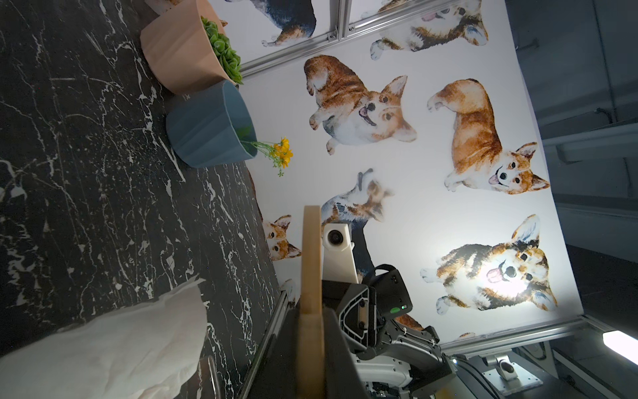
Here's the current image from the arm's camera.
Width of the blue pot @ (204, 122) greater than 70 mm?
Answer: yes
